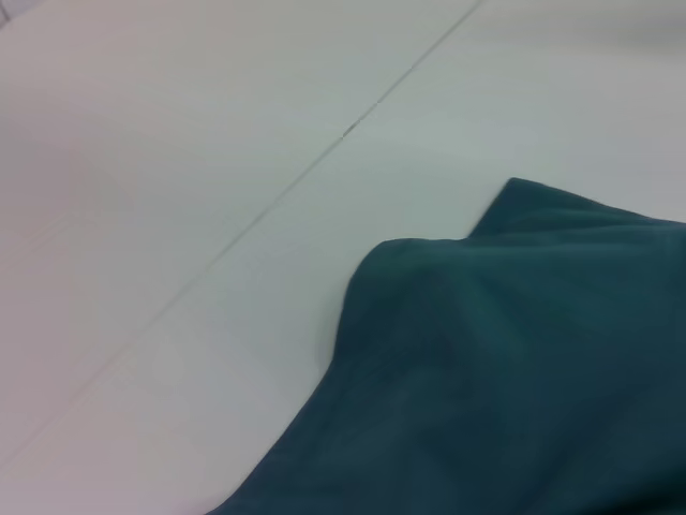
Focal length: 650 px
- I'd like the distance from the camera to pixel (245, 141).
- Maybe 51.5 cm.
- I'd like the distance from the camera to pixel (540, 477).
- Maybe 24.4 cm.
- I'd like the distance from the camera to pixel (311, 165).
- Maybe 47.2 cm.
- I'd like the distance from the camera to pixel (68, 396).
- Maybe 35.5 cm.
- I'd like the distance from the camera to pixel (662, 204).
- Maybe 37.0 cm.
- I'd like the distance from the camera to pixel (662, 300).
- Maybe 29.2 cm.
